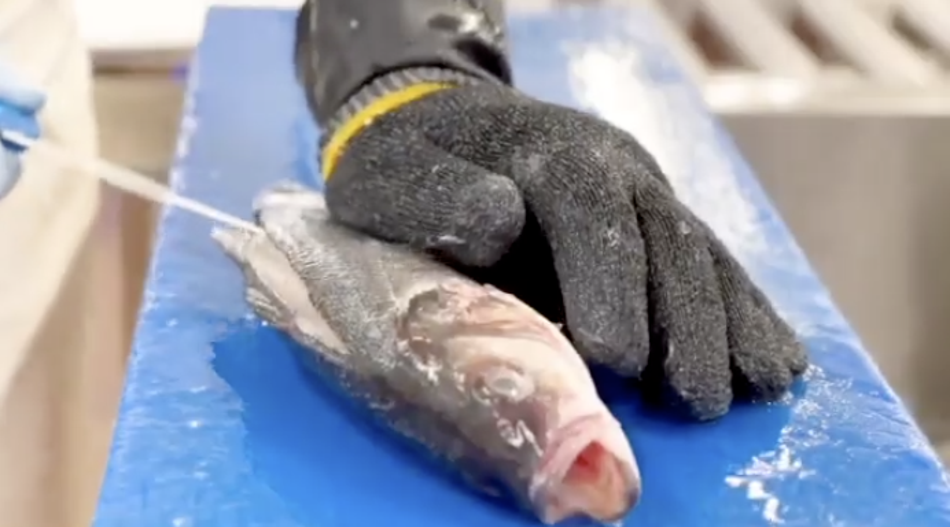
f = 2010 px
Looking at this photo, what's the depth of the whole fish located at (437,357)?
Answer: approximately 68.6 centimetres
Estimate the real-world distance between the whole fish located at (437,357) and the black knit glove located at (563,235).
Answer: approximately 7.2 centimetres
